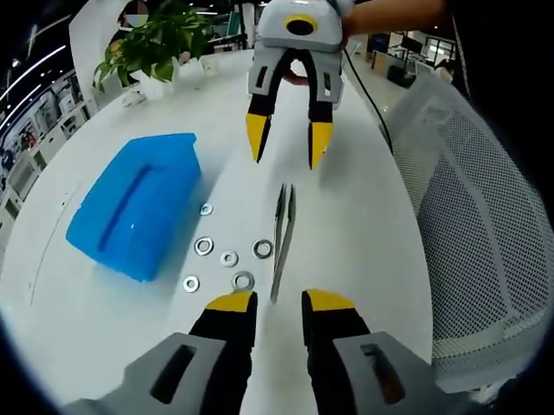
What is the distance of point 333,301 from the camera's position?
9.2 cm

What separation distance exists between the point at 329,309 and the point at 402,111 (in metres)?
0.345

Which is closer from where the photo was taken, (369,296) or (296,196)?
(369,296)

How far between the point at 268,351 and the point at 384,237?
0.152m

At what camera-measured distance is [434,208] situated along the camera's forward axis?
0.667 ft

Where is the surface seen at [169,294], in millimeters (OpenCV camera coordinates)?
(-96, 78, 139)

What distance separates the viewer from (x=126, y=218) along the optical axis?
184 mm

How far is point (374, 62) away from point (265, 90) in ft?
17.523

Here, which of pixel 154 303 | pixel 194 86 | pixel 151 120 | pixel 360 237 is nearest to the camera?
pixel 154 303

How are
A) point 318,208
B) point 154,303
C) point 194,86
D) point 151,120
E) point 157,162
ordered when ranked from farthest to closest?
1. point 194,86
2. point 151,120
3. point 157,162
4. point 318,208
5. point 154,303

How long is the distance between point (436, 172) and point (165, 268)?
367 millimetres

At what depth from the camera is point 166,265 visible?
15.5cm

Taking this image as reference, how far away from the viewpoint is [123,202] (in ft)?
0.647

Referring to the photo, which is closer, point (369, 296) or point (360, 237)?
point (369, 296)

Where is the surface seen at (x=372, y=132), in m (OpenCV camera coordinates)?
(0.173, -0.136, 0.299)

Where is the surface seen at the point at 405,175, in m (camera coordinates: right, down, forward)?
(0.211, -0.052, 0.263)

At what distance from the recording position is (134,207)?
0.195 m

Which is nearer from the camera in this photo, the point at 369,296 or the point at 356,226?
the point at 369,296

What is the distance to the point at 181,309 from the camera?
132 millimetres

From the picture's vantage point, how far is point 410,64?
110.27 inches

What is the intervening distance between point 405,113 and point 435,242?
223 mm

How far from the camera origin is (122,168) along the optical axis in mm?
195

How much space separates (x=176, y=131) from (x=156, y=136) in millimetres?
125
